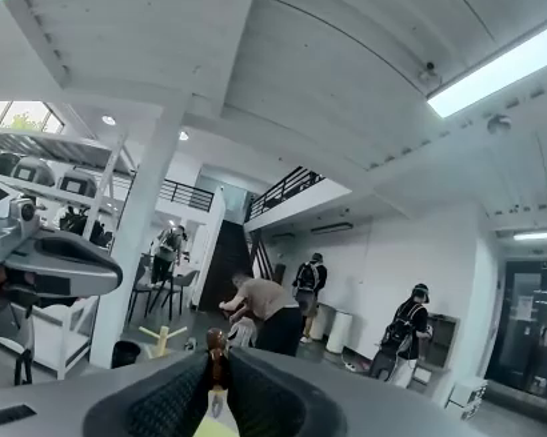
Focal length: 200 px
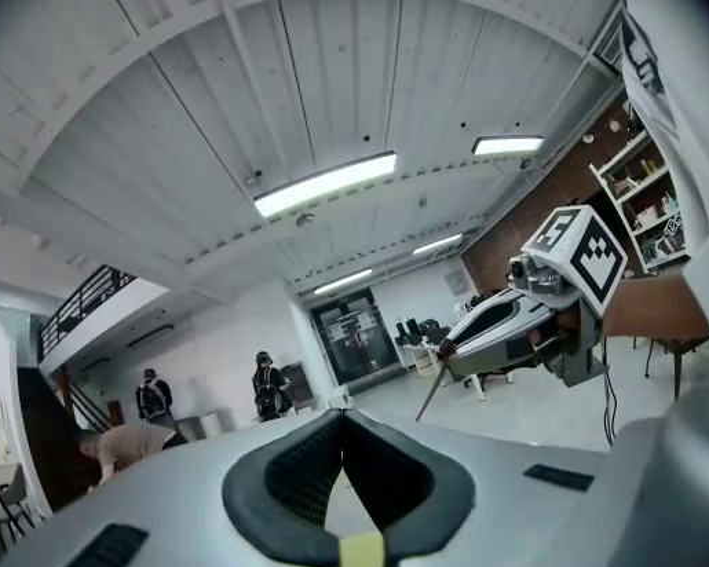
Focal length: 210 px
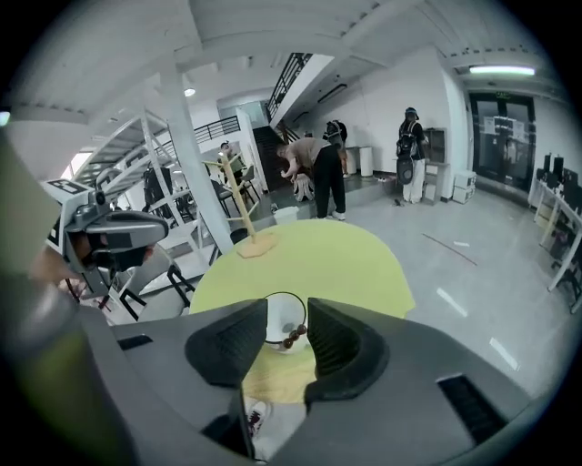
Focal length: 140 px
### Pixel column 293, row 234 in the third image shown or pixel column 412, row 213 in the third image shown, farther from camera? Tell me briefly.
Pixel column 412, row 213 in the third image shown is more distant.

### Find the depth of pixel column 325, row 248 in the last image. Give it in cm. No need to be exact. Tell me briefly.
It's roughly 43 cm from the lens.

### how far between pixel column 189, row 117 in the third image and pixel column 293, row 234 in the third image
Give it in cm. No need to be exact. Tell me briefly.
Best guess: 195 cm.

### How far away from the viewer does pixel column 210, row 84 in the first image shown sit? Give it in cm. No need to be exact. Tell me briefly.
It's 180 cm away.

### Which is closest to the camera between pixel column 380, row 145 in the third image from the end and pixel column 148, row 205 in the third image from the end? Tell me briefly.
Pixel column 148, row 205 in the third image from the end is the nearer one.

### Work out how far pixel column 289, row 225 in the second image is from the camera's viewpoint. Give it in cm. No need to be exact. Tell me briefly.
Roughly 236 cm from the viewpoint.

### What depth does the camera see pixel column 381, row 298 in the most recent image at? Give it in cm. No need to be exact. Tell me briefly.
Roughly 25 cm.

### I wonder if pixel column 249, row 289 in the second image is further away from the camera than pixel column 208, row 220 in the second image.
Yes

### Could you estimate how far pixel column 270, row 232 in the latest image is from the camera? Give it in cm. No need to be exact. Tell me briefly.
Maybe 60 cm.

